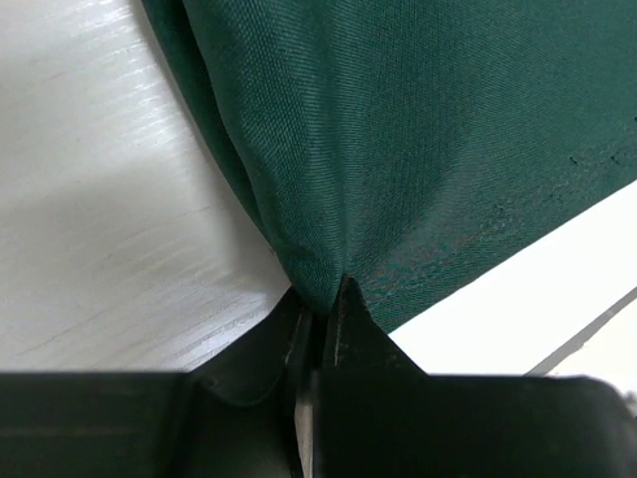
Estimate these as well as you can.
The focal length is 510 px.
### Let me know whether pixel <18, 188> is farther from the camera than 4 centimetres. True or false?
true

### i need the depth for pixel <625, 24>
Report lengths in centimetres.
16.2

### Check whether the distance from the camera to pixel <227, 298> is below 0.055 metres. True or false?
false

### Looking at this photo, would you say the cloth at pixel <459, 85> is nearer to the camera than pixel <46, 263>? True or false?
false

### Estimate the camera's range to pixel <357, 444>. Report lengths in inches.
1.2

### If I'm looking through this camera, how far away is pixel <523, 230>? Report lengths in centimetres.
19.8

